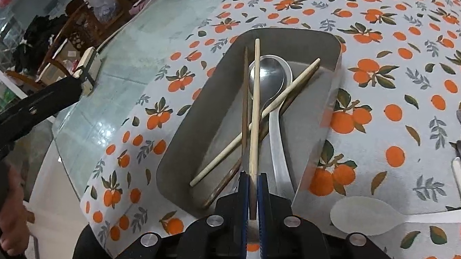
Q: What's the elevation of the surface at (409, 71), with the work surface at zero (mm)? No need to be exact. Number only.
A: 0
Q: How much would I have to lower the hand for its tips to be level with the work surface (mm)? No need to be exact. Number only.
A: 65
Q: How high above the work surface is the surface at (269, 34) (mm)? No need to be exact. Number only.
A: 48
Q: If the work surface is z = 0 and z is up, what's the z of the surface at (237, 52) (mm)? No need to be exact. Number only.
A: 43
